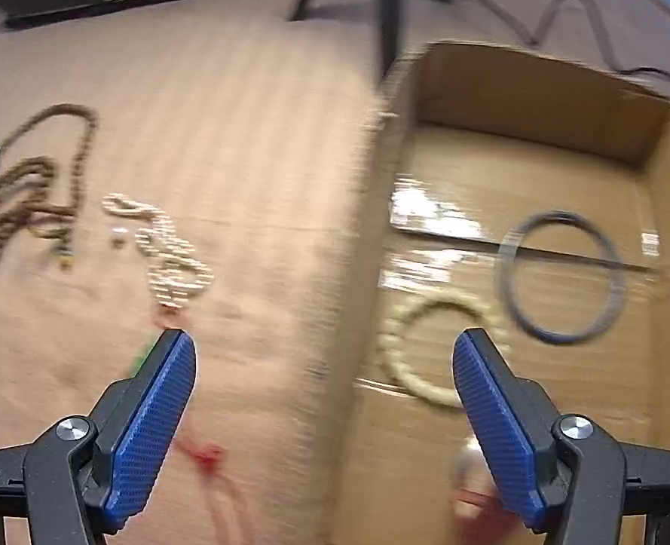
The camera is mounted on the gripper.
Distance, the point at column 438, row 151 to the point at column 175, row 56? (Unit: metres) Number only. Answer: 0.220
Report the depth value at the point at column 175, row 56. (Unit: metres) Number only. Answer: 0.322
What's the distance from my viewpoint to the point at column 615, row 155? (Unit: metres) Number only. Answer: 0.248
